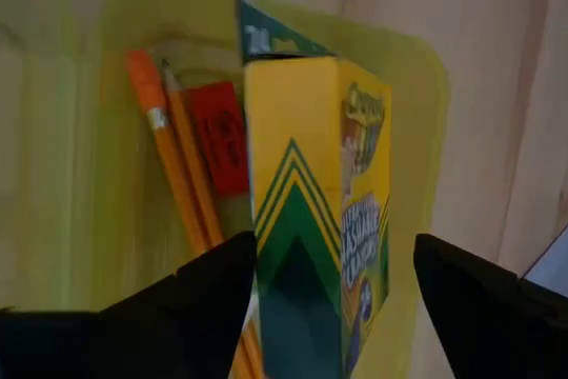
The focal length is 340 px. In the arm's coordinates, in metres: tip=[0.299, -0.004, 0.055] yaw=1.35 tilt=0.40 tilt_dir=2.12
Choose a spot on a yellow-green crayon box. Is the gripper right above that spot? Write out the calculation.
Yellow-green crayon box: pixel (316, 99)
Going straight down, the gripper lands at: (342, 252)
Error right in the image ≈ -0.014 m
Error up in the image ≈ 0.044 m
Image right, in the arm's axes = (cos(yaw), sin(yaw)) = (cos(1.35), sin(1.35)) = (0.219, 0.976)
Image up, in the arm's axes = (-sin(yaw), cos(yaw)) = (-0.976, 0.219)
Move = error right * image right + error up * image up = -0.014 * (0.219, 0.976) + 0.044 * (-0.976, 0.219) = (-0.046, -0.004) m
Target = tip + move = (0.299, -0.004) + (-0.046, -0.004) = (0.253, -0.008) m
Length of the move = sqrt((-0.046)^2 + (-0.004)^2) = 0.046 m
Lined up (within 0.02 m)? 0.046 >= 0.02, so no
